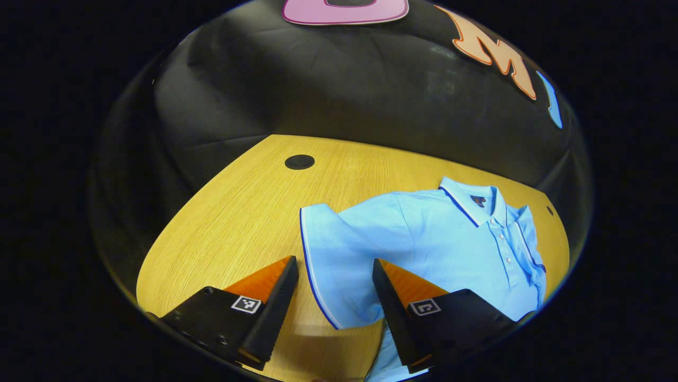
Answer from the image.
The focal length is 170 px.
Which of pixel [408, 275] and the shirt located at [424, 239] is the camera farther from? The shirt located at [424, 239].
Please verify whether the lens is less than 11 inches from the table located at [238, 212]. Yes.
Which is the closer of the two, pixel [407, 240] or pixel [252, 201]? Pixel [407, 240].
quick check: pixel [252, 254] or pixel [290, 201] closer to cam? Pixel [252, 254].
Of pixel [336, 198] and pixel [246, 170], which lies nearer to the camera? Pixel [336, 198].
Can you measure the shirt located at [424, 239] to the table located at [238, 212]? 9.4 inches.
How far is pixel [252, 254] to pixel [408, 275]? 5.9 inches.
